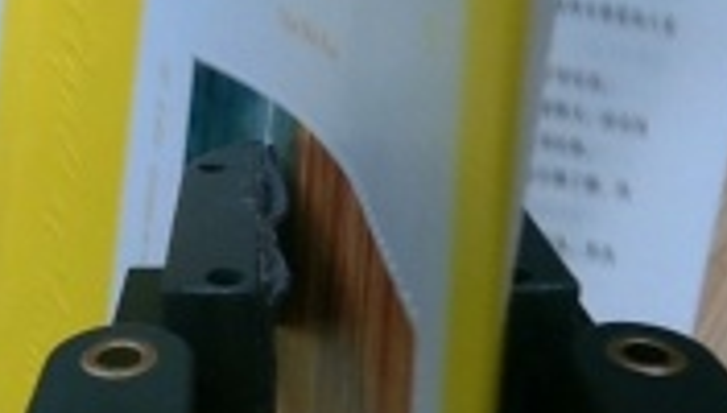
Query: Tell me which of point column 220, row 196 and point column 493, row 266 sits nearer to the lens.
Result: point column 493, row 266
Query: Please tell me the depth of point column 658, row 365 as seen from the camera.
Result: ~7.9 centimeters
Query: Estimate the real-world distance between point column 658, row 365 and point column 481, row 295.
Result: ~1.9 centimeters
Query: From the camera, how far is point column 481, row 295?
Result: ~7.2 centimeters
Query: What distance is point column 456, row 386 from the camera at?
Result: ~7.3 centimeters
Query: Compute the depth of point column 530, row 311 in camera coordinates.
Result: ~8.1 centimeters
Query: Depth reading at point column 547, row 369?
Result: ~8.2 centimeters
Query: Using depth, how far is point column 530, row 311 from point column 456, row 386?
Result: ~1.2 centimeters
